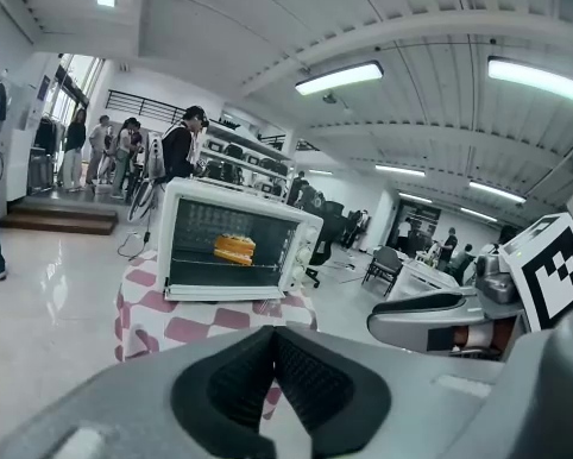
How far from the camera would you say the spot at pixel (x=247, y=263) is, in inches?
~18.8 inches

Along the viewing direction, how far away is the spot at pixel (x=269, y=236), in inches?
~22.9 inches

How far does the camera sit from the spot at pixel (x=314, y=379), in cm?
~6.6 centimetres

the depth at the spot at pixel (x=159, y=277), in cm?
~33.8 centimetres

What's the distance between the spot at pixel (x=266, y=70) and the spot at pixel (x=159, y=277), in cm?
~318.5 centimetres

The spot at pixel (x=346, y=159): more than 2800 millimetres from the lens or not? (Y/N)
Y

